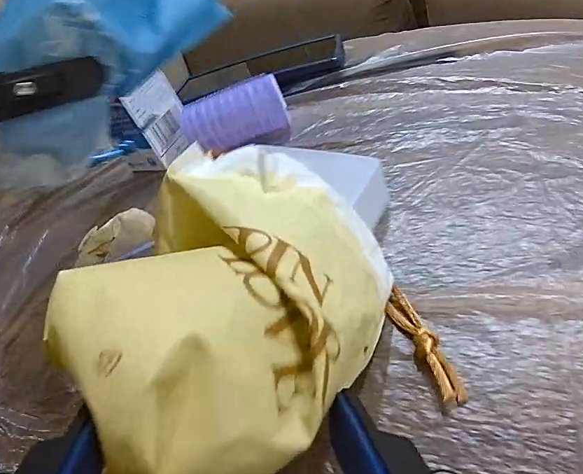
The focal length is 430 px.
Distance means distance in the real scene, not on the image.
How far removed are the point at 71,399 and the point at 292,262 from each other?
0.493 ft

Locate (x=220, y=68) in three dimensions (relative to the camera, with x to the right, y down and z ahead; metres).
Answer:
(-0.062, -0.161, 0.385)

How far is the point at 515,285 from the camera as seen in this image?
15.8 cm

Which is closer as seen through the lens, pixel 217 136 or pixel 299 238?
pixel 299 238

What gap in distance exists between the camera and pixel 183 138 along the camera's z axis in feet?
1.011

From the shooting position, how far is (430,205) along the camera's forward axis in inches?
7.98

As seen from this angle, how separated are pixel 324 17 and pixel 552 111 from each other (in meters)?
1.042

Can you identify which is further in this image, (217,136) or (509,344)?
(217,136)

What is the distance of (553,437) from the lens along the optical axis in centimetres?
11.4

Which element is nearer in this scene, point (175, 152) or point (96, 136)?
point (96, 136)

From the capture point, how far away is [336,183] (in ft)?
0.681

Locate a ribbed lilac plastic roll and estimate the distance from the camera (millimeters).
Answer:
(238,116), 275 millimeters

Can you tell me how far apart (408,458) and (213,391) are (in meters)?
0.047

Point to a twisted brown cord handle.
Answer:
(430, 351)

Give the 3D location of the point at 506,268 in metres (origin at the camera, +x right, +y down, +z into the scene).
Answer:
(0.091, 0.010, 0.165)

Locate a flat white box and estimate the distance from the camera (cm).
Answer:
[364,186], 20.0 cm

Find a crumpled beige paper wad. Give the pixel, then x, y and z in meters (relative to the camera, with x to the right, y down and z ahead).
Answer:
(115,239), at (-0.098, 0.000, 0.230)

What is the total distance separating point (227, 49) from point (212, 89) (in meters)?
1.180

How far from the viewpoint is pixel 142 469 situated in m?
0.084

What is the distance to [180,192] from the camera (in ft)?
0.404

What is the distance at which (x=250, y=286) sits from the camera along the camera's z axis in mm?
104
